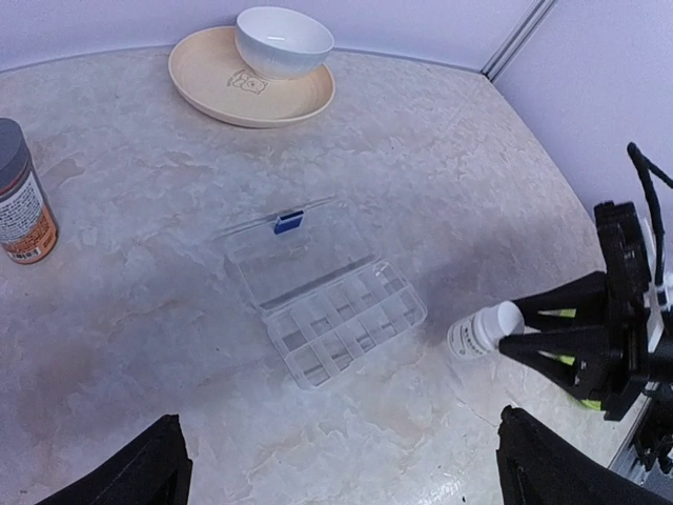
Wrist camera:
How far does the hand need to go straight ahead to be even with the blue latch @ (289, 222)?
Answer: Approx. 9.2 inches.
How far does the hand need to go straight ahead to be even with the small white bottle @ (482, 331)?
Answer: Approx. 5.5 inches.
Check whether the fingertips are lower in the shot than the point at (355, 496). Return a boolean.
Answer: False.
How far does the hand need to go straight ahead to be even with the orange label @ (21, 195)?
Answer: Approx. 4.2 inches.
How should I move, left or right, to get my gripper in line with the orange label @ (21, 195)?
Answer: Left.
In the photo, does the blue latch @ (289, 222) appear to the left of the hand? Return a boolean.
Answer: True
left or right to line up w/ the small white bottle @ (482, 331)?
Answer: Right.
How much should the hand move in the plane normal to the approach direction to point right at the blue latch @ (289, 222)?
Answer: Left 1.6 inches / down 1.1 inches.
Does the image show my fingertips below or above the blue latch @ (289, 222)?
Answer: Below.
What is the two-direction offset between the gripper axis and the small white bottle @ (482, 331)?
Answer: Right 4.1 inches / down 3.0 inches.
